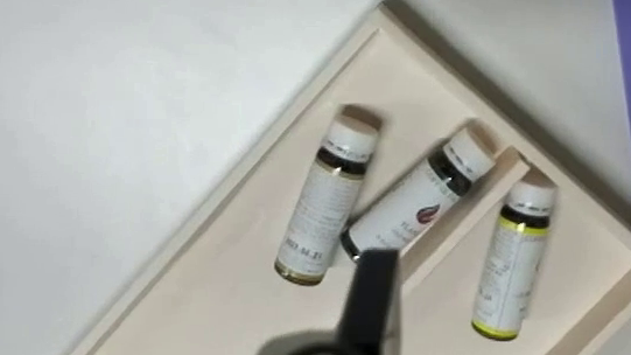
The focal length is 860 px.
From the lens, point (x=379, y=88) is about 0.383 m away.
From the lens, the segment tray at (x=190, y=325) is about 0.431 m away.
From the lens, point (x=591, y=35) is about 0.366 m away.
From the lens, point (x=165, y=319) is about 0.431 m away.
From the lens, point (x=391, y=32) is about 0.361 m away.
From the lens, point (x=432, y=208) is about 0.375 m away.
